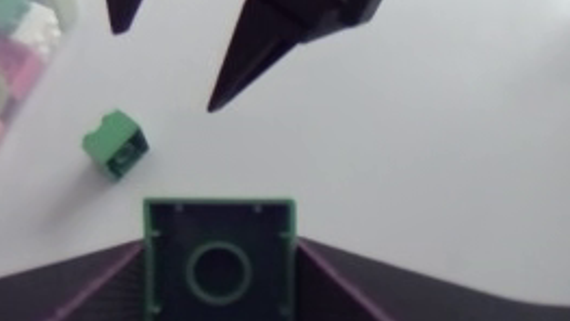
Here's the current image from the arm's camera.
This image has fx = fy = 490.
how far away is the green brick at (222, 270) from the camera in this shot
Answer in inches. 4.1in
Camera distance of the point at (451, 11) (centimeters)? 35.6cm
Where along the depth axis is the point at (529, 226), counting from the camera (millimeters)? 291mm
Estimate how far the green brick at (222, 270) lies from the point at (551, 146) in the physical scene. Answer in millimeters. 296mm
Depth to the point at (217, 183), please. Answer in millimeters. 290mm
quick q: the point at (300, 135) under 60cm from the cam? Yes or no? yes
